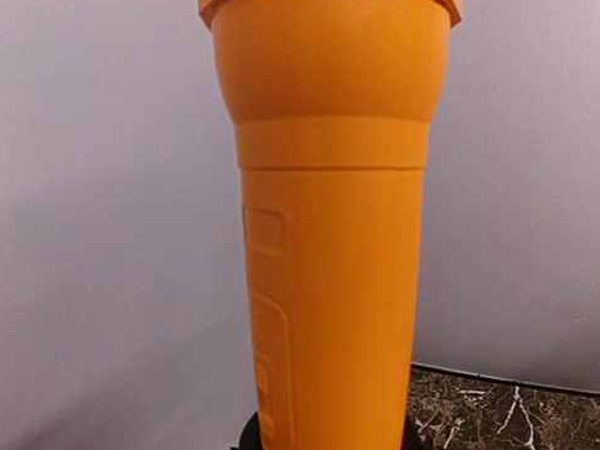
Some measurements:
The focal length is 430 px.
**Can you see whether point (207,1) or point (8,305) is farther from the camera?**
point (8,305)

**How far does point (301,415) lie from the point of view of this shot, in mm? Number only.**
71

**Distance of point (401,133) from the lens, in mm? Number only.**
64

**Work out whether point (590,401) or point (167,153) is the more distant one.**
point (590,401)

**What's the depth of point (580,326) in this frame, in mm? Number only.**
560

